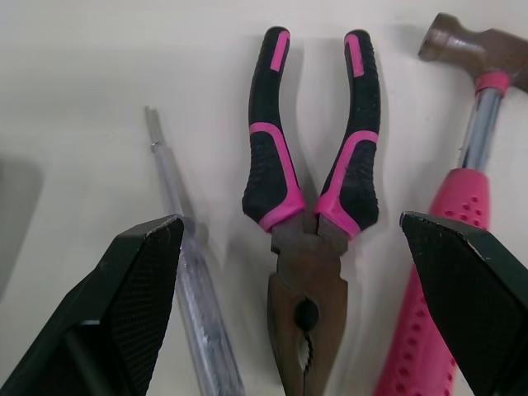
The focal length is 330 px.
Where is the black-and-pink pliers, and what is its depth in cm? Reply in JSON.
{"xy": [307, 289], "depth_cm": 10.2}
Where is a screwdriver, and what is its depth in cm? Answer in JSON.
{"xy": [209, 344], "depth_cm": 10.6}
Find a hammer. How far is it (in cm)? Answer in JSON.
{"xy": [421, 365], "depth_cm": 9.6}
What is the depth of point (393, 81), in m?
0.155
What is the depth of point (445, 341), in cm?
7.9
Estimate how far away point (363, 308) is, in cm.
11.4
